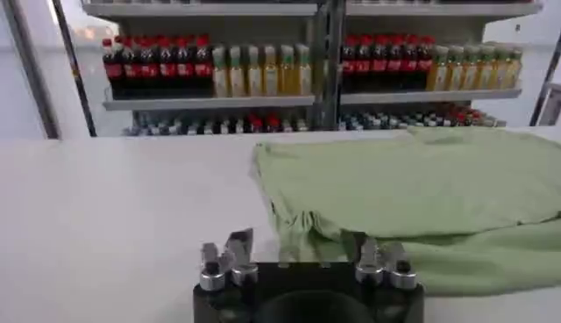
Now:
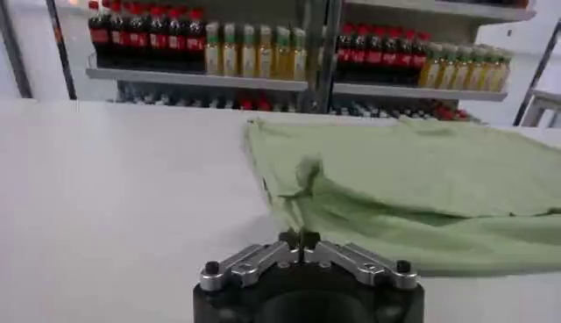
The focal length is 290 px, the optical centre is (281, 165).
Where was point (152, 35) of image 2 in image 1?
[162, 65]
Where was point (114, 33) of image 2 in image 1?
[126, 67]
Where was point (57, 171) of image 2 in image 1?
[78, 211]
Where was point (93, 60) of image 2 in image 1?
[109, 93]
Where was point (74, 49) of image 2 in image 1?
[91, 84]
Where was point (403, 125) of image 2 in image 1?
[411, 137]
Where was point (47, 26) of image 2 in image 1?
[67, 66]
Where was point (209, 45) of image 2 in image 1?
[217, 69]
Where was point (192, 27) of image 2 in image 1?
[199, 54]
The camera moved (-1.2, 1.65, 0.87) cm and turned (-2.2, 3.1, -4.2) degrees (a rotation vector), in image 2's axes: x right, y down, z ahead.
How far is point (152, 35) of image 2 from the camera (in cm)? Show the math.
Same point in image 1: (162, 65)
Lens distortion: small
Without the rotation = (162, 65) rotated by (2.2, -3.1, 4.2) degrees = (150, 40)
Disparity in y = 40 - 35 = 5 px, too small to triangulate
Depth by eye: about 113.0 cm
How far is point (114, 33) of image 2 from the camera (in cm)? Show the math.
Same point in image 1: (126, 67)
Lens distortion: small
Without the rotation = (126, 67) rotated by (2.2, -3.1, 4.2) degrees = (111, 39)
Disparity in y = 39 - 33 = 6 px, too small to triangulate
Depth by eye: about 111.0 cm
